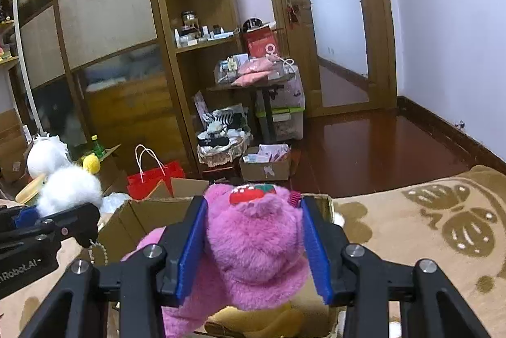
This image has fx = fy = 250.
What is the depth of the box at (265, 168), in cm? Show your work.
Physical size ≈ 23.9 cm
Edge pixels: (240, 170), (290, 167)
Size in the image = √((290 − 240)² + (170 − 167)²) = 50 px
Distance from the camera = focal length × physical size ÷ size in the image = 250 × 23.9 ÷ 50 = 119.5 cm
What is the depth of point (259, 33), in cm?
152.3
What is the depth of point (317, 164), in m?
1.359
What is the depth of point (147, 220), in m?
0.288
